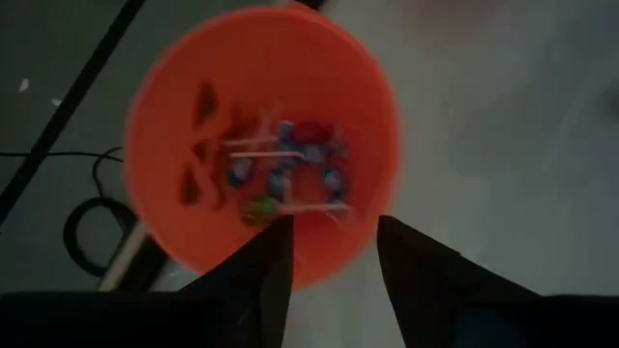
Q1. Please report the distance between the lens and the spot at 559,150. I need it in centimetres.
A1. ~25.0 cm.

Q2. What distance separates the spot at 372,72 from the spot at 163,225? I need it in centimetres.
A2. ~13.2 cm.

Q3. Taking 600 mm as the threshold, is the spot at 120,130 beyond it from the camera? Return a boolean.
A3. True

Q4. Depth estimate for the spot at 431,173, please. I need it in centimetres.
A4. ~25.8 cm.

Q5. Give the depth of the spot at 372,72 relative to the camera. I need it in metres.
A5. ~0.156 m.

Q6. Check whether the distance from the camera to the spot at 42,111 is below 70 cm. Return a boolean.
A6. False

